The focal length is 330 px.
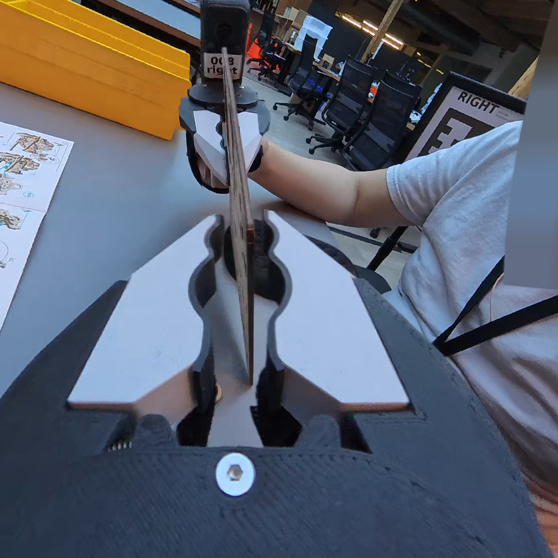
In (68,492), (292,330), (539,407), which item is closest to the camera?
(68,492)

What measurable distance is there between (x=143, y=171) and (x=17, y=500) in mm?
417

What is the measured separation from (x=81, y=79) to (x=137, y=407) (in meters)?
0.523

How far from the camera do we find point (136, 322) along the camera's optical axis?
0.080 metres

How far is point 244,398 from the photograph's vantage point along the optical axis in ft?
0.828

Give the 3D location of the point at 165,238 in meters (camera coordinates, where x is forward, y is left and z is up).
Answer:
(0.331, 0.121, 0.044)

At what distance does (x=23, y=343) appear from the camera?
0.198m

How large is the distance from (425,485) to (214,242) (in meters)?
0.090

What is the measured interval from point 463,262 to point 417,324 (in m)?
0.100

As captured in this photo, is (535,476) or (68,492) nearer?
(68,492)

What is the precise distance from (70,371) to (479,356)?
0.435 meters

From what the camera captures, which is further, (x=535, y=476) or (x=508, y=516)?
(x=535, y=476)

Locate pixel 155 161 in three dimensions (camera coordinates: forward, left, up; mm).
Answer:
(438, 178, 170)

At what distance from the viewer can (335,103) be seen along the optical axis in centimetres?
353.5

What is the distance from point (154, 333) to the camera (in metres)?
0.078

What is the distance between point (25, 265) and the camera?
23.4 cm

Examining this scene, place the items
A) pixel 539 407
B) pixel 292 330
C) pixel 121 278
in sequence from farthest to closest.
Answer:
pixel 539 407
pixel 121 278
pixel 292 330

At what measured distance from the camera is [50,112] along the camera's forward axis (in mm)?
396

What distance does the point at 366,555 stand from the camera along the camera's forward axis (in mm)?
48

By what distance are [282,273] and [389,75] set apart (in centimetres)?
271.8

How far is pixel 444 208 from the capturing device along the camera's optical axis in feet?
1.541

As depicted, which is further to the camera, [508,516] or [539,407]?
[539,407]

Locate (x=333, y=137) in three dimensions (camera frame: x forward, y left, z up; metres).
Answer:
(3.906, -0.635, 1.732)
